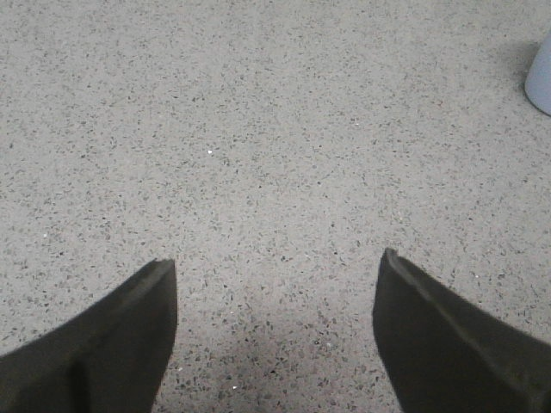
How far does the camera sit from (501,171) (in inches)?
12.21

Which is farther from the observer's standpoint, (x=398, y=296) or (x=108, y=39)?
(x=108, y=39)

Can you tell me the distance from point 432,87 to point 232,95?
165 mm

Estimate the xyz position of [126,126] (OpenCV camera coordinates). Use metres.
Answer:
(-0.107, -0.043, 0.303)

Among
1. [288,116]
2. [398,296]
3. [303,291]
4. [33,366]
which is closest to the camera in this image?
[33,366]

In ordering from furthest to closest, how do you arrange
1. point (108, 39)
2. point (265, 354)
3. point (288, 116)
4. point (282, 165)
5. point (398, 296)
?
point (108, 39) → point (288, 116) → point (282, 165) → point (265, 354) → point (398, 296)

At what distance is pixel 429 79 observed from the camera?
0.35 m

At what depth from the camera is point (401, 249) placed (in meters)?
0.27

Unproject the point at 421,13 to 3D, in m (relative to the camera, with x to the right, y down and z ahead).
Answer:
(0.137, -0.164, 0.402)

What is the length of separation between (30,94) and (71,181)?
87mm

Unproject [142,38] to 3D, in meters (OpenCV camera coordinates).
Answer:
(-0.111, -0.124, 0.353)

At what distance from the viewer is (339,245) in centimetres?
26.8

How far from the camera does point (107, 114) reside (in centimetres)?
30.8

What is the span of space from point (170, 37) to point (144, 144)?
0.11m

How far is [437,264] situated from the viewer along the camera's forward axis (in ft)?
0.88

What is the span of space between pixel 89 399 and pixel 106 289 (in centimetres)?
18.3

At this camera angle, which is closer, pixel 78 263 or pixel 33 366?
pixel 33 366

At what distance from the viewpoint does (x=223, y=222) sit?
0.27 m

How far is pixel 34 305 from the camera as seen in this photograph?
0.769 feet

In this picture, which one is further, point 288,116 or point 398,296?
point 288,116

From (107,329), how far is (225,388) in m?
0.16

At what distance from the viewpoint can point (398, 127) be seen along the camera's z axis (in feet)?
1.06
